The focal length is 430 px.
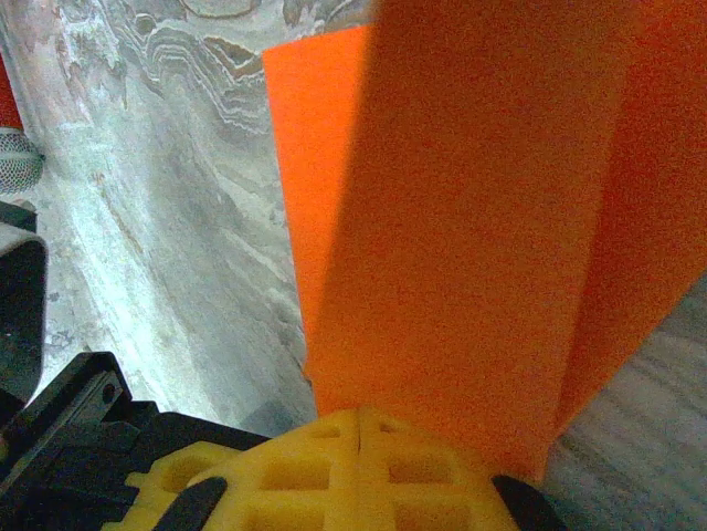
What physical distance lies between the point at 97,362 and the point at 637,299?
0.145m

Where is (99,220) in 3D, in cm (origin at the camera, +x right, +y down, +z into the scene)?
(-15.1, -2.7, 25.3)

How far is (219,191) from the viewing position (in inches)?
4.71

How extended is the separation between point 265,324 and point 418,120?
7.8 centimetres

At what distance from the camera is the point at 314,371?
4.00 inches

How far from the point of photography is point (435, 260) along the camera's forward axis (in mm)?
66

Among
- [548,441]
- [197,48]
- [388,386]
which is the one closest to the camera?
[548,441]

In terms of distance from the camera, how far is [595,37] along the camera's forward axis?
0.141 ft

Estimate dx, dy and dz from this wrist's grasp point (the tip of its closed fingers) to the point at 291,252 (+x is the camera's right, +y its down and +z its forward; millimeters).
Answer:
(-16, -38, 6)

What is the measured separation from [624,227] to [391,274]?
1.43 inches

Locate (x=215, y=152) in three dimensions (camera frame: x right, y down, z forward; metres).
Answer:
(-0.037, -0.030, 0.114)

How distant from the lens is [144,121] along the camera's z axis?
0.490 feet

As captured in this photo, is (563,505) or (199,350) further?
(199,350)

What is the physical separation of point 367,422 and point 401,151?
50mm

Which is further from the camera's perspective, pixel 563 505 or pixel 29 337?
pixel 29 337

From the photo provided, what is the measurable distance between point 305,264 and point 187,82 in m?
0.064

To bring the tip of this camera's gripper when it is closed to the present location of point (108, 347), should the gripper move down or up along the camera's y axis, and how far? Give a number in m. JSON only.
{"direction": "down", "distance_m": 0.037}

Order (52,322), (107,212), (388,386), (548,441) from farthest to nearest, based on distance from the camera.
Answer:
(52,322) > (107,212) > (388,386) > (548,441)

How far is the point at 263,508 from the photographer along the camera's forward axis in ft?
0.192

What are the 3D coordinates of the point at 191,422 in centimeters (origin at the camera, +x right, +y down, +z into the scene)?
(-4.3, 4.1, 11.3)

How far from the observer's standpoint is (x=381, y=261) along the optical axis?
0.246 feet

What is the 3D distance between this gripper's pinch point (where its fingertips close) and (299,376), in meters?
0.027

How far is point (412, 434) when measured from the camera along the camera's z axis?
0.077 meters

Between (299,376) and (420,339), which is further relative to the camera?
(299,376)

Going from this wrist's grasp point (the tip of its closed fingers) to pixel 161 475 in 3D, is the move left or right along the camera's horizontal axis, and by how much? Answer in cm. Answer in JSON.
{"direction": "left", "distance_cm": 4.5}

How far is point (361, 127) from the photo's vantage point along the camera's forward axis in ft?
0.227
